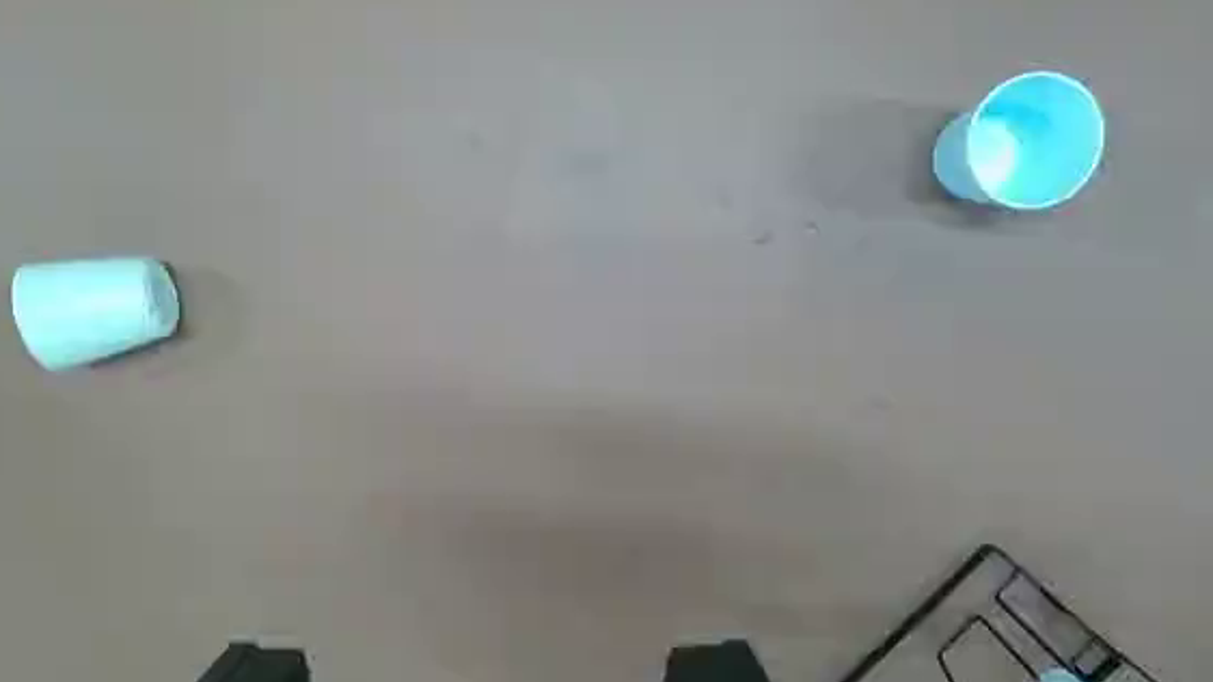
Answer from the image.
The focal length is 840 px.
- In the real world, how wide is the green IKEA cup seen at (x=93, y=309)?
- 6.9 cm
- Checking: how far is the blue IKEA cup seen at (x=1019, y=141) from my camera right now?
- 53.1 cm
- How far back from the lens is the green IKEA cup seen at (x=93, y=309)?
- 55.1 cm
